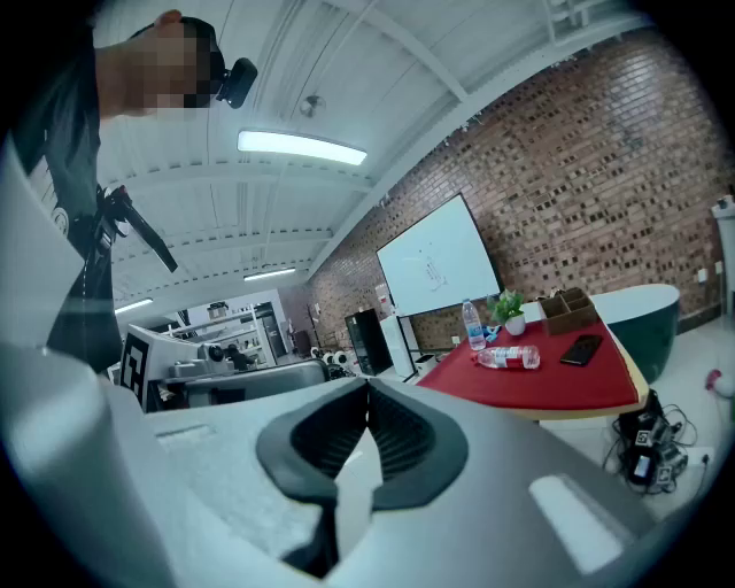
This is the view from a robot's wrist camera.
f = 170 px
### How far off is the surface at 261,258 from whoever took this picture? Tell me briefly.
Maybe 3.77 metres.

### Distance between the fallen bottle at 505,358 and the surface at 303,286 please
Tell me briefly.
I'd say 5.57 metres.

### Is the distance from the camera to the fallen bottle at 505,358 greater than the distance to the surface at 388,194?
nope

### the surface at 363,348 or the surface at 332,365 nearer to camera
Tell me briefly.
I'd say the surface at 363,348.

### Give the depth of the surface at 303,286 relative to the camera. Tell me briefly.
5.39 metres, roughly.

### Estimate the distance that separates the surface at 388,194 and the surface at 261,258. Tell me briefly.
3.30 metres

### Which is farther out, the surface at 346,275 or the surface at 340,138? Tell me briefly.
The surface at 346,275 lies farther out.

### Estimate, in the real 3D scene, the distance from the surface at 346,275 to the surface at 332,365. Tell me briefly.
Approximately 1.88 metres.

